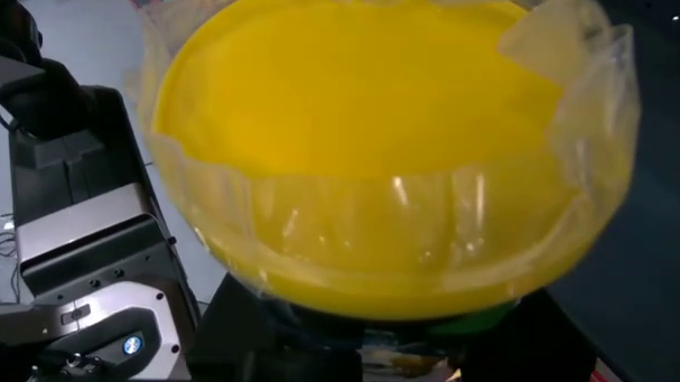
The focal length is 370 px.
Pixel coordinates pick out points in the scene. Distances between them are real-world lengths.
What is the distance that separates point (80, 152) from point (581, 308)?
54.4 cm

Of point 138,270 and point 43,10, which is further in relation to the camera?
point 43,10

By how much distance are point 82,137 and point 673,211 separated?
1.987ft

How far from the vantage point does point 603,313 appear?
0.22 m

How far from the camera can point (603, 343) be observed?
20.8 cm

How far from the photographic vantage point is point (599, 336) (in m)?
0.21

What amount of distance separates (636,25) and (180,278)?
1.747 feet

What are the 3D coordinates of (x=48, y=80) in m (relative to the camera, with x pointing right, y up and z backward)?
(-0.338, 0.129, -0.422)

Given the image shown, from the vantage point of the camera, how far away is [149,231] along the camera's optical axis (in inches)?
16.53

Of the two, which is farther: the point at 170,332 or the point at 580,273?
the point at 170,332

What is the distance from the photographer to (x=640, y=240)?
239mm

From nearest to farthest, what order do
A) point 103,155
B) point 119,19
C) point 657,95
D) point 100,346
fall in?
1. point 657,95
2. point 100,346
3. point 103,155
4. point 119,19

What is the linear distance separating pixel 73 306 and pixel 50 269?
0.05 meters

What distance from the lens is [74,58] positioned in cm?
188.3

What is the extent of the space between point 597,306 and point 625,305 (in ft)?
0.05

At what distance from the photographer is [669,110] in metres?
0.30

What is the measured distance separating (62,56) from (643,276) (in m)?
2.47

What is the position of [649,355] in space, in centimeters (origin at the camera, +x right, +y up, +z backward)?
(17.0, -9.0, -20.3)

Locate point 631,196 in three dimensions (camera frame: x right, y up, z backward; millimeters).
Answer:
(204, -4, -258)

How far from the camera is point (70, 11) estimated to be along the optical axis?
2.10 m

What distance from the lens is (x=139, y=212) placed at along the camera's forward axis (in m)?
0.41

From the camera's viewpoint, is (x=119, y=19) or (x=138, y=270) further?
(x=119, y=19)

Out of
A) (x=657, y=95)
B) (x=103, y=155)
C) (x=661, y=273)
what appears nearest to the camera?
(x=661, y=273)
